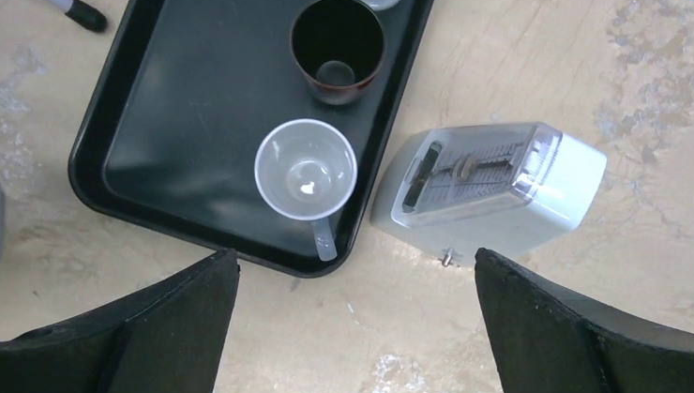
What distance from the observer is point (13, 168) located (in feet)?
1.16

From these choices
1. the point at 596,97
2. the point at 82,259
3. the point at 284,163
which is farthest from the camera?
the point at 596,97

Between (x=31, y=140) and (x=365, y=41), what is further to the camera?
(x=31, y=140)

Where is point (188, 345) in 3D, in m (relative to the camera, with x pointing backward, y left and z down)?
(-0.105, 0.041, 0.039)

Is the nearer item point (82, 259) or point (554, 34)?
point (82, 259)

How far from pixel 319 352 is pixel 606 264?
27.9cm

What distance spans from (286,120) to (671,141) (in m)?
0.37

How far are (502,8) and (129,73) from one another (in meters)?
0.34

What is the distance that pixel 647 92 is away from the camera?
0.39 meters

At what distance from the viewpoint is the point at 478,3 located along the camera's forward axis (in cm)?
38.5

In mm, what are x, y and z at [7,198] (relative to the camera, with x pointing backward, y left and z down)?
(-353, 289, 2)

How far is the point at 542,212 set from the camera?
17.4 cm

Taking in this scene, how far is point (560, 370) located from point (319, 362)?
11.76 inches

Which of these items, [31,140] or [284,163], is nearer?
[284,163]

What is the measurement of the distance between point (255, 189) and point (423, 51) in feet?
0.65

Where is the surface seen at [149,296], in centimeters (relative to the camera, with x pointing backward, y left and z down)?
(-9.8, 4.7, 2.4)

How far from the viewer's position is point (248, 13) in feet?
1.22

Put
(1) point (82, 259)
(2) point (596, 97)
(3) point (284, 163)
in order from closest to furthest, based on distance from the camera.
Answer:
(3) point (284, 163) → (1) point (82, 259) → (2) point (596, 97)

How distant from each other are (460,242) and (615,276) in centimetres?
21.0

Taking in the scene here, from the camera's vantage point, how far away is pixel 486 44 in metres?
0.38

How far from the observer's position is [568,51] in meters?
0.39

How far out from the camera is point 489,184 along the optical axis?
201mm

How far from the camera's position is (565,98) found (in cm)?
38.2
